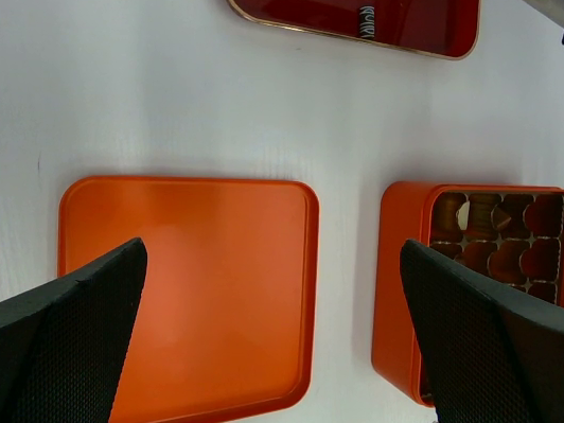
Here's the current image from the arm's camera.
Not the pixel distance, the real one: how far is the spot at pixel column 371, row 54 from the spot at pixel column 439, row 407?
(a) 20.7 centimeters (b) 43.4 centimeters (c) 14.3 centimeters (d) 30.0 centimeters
d
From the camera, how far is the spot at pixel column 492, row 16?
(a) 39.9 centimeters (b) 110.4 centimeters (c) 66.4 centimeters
a
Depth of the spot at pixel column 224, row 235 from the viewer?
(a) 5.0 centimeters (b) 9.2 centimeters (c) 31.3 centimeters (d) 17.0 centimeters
c
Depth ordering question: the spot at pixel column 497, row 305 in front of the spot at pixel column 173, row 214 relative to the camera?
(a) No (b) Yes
b
